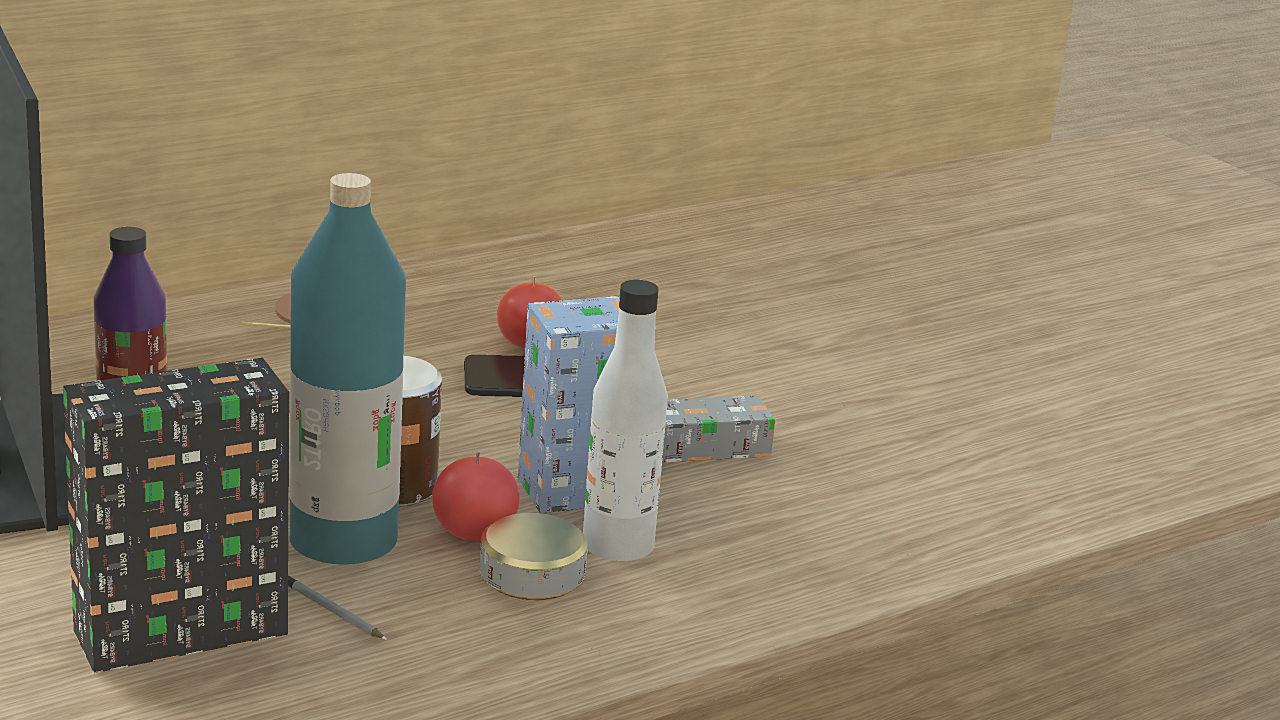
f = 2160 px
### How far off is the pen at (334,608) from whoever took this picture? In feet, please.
The pen at (334,608) sits about 5 ft away.

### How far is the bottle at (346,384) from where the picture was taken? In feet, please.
I'd estimate 5 ft.

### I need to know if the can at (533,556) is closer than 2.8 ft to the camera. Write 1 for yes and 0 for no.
0

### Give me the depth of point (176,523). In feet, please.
The camera is 5 ft from point (176,523).

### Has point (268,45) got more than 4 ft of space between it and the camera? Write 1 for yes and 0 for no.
1

